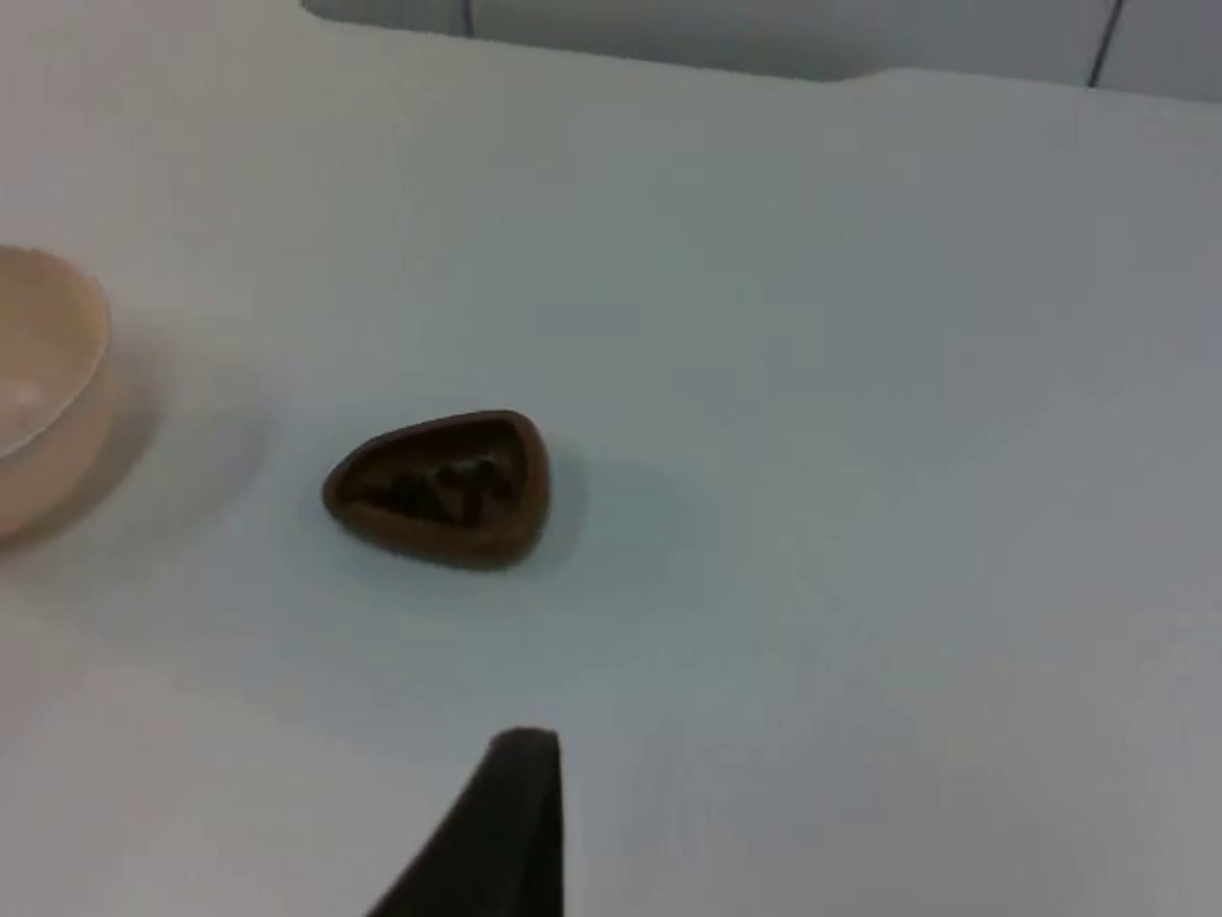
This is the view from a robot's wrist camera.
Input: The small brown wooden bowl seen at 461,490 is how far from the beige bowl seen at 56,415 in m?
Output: 0.158 metres
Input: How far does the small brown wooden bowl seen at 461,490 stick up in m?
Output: 0.027 metres
